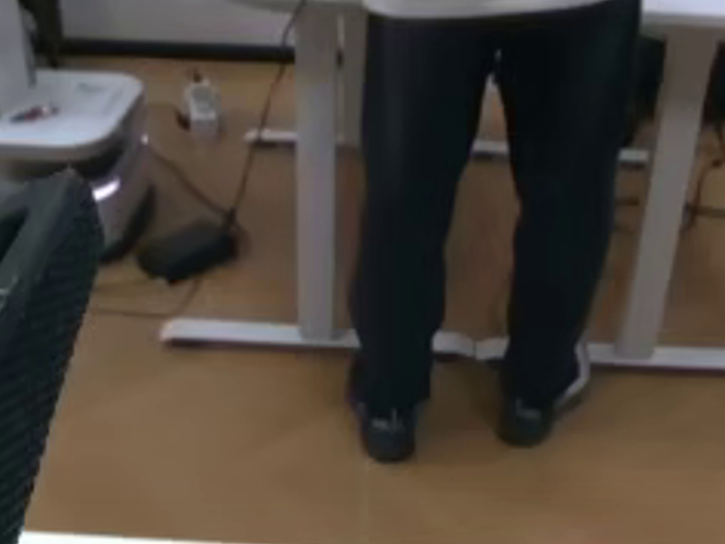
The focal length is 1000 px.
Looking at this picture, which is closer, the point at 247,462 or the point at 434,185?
the point at 434,185

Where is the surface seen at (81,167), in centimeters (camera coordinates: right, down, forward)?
(-57.6, -21.7, 209.0)

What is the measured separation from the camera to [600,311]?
6.726 feet

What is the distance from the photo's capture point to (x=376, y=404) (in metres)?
1.621

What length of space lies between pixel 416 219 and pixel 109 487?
2.136 feet

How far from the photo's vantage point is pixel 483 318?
6.655ft

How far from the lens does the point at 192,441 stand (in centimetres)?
168.6

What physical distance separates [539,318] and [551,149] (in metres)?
0.299

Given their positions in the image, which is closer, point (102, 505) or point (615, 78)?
point (615, 78)

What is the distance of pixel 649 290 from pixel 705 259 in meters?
0.534

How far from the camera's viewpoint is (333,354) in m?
1.901

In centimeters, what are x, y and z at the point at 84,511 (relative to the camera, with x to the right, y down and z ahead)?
(-41.9, 36.4, 154.3)

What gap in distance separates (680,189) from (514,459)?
0.537m

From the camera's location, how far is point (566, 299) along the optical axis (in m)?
1.528

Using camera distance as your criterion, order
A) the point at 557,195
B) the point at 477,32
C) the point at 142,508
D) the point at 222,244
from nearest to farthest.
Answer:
the point at 477,32
the point at 557,195
the point at 142,508
the point at 222,244

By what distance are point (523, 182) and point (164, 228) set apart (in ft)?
3.612

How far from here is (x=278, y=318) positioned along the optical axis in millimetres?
2004

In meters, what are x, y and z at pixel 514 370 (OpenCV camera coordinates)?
(0.255, 0.162, 1.645)

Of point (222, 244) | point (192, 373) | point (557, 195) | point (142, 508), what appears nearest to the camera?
point (557, 195)

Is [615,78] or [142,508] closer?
[615,78]

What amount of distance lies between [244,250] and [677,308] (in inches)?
37.21

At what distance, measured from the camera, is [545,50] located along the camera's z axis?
130.6 centimetres

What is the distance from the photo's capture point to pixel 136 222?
2.270m
